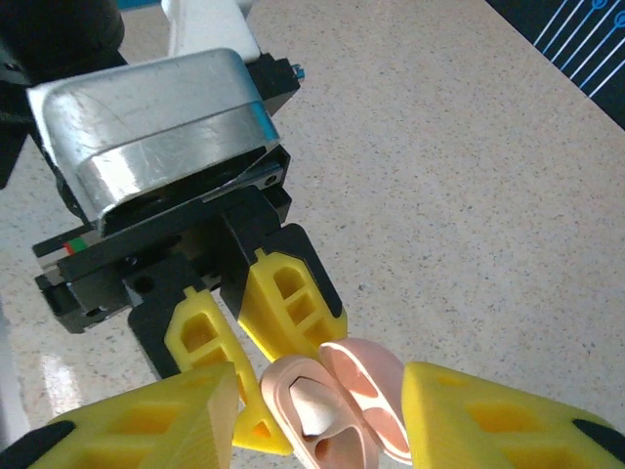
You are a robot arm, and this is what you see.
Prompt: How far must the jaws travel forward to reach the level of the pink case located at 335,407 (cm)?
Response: 1.5 centimetres

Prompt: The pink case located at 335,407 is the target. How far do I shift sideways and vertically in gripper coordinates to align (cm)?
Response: right: 0.5 centimetres / down: 2.7 centimetres

